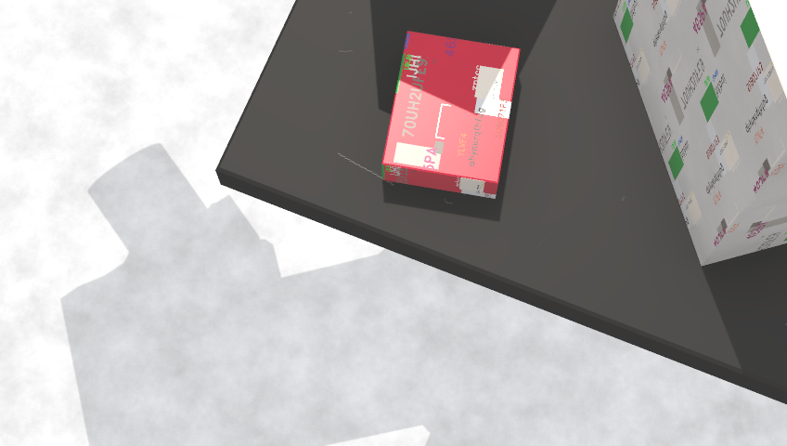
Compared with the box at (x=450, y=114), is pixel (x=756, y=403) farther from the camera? Yep.
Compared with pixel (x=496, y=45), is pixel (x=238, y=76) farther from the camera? Yep.
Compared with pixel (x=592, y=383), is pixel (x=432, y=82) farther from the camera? Nope.
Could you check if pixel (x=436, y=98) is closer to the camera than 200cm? Yep.
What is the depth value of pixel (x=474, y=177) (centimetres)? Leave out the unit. 76.6
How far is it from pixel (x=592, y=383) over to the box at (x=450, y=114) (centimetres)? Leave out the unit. 97.2
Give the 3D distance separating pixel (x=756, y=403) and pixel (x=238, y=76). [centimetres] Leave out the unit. 77.2
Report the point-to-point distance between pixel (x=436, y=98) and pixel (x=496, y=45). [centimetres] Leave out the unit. 4.7
